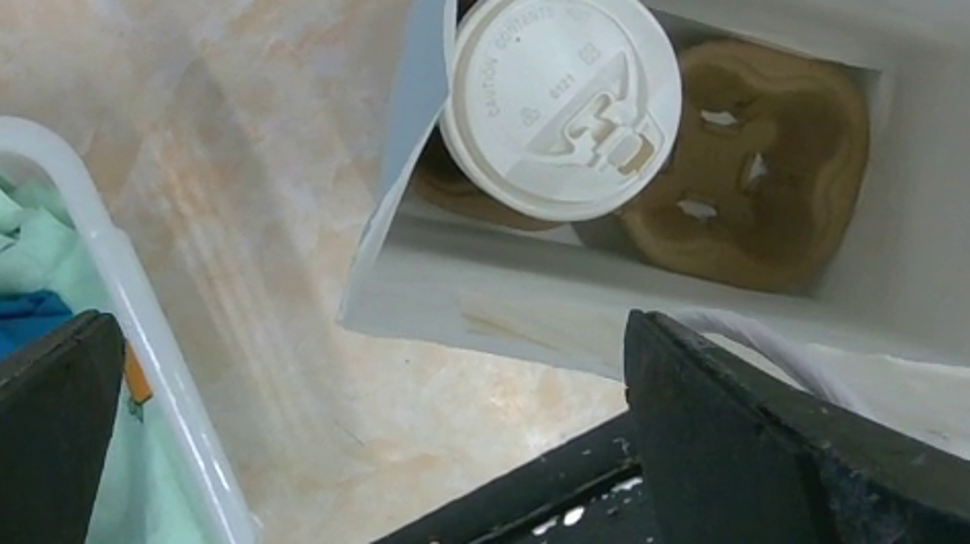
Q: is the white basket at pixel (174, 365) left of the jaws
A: Yes
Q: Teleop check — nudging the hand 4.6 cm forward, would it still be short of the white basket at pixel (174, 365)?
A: Yes
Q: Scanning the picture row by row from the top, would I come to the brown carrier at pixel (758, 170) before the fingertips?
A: Yes.
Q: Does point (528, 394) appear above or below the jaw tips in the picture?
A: Point (528, 394) appears below the jaw tips in the picture.
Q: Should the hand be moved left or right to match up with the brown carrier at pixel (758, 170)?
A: Confirmed: right.
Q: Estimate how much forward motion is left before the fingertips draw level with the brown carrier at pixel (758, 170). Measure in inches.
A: I'd say 8.6 in.
